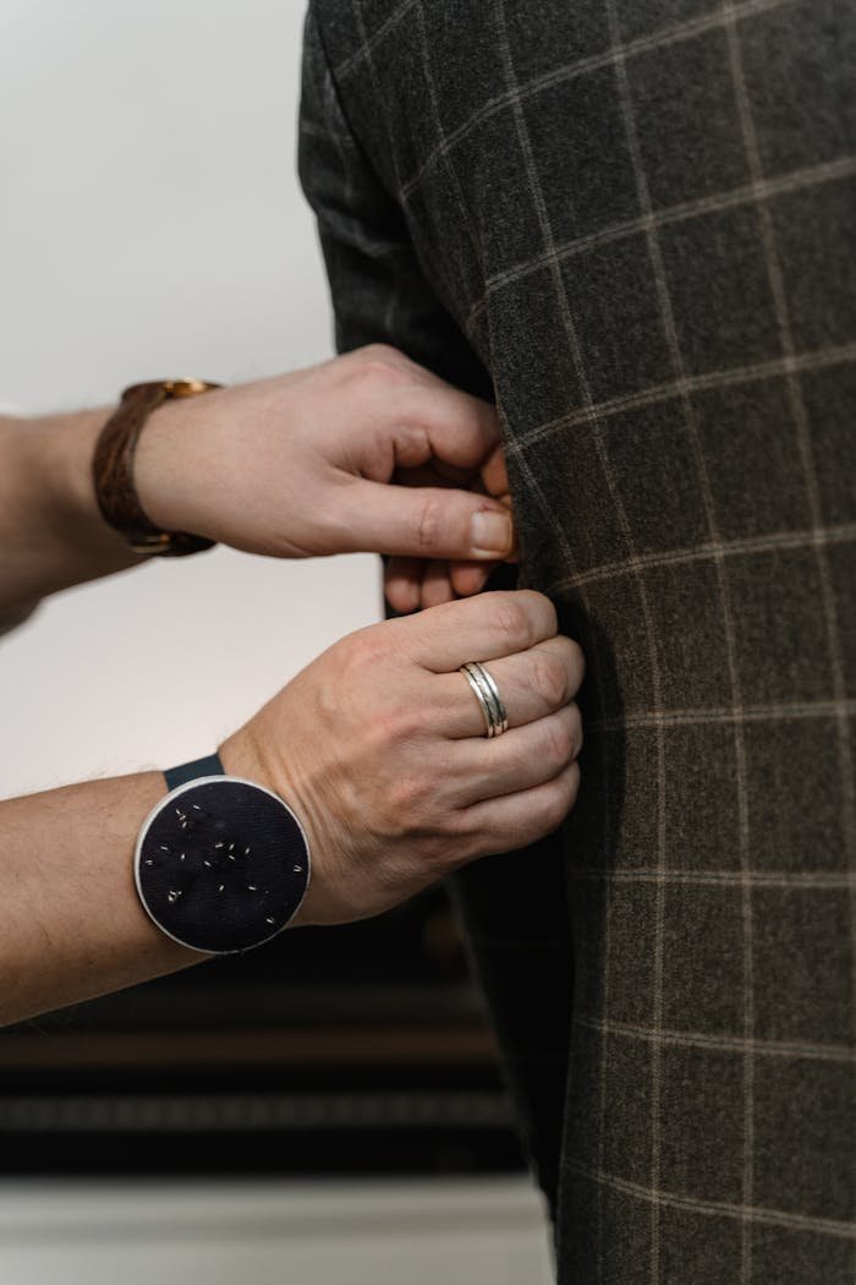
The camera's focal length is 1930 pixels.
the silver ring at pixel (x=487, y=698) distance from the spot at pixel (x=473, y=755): 1.5 centimeters
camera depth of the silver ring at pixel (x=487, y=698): 50.3 centimeters
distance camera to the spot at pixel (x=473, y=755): 50.5 centimeters
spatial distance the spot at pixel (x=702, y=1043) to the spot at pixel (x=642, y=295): 17.6 centimeters
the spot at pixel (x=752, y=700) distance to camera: 45.0 centimeters
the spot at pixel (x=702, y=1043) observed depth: 45.8 centimeters
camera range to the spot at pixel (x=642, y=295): 44.4 centimeters
